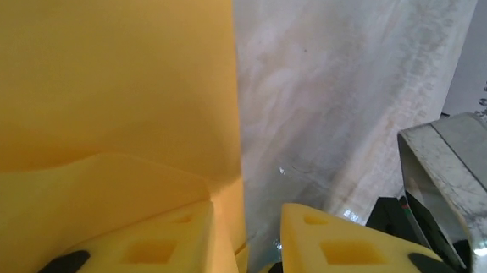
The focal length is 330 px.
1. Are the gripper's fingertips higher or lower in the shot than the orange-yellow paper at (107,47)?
lower
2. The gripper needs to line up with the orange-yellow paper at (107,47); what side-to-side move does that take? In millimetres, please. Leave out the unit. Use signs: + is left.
+25
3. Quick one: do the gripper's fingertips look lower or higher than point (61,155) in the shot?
lower
